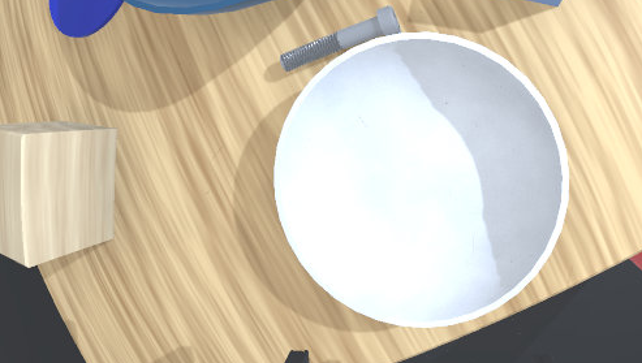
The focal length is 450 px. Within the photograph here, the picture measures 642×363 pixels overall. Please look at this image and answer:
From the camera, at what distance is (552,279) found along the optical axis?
0.200m

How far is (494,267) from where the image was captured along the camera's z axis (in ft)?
0.635

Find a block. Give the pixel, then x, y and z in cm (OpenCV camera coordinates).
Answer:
(44,188), at (-15.9, 0.1, 22.8)

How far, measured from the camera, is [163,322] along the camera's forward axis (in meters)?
0.286

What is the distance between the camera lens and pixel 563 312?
936 mm

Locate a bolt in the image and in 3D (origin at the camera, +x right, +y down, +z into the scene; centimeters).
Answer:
[343,39], at (0.9, -6.8, 21.1)

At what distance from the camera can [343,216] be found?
8.82 inches

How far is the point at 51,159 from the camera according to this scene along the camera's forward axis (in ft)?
0.753

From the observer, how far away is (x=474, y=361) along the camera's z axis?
3.359 feet

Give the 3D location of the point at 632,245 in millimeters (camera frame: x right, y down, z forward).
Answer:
(152, 30, 184)

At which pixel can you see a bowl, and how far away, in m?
(421, 180), 0.214 m

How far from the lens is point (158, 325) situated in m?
0.289
